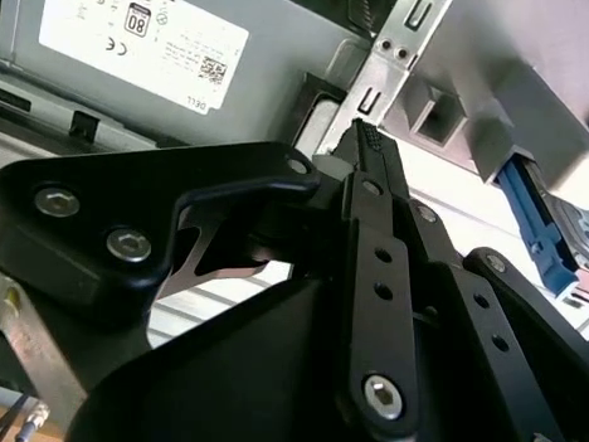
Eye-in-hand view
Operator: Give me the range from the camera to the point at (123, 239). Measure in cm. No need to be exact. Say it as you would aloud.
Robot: Eight centimetres
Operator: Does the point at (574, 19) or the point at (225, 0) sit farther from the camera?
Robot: The point at (574, 19)
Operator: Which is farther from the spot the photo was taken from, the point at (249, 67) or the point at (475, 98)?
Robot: The point at (475, 98)
